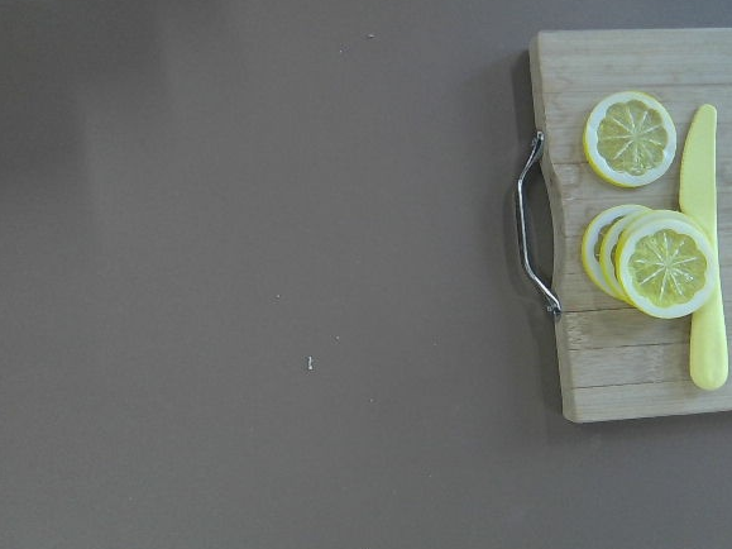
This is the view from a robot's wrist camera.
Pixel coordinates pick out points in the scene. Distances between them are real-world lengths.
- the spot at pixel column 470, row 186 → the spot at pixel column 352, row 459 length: 18.1 centimetres
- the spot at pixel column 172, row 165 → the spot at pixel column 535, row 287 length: 23.3 centimetres
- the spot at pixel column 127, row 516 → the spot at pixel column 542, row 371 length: 25.7 centimetres
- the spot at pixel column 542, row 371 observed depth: 35.7 centimetres
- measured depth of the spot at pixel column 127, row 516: 33.2 centimetres
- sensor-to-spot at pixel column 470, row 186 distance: 36.7 centimetres
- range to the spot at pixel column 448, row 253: 36.1 centimetres
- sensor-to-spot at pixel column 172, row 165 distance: 35.6 centimetres
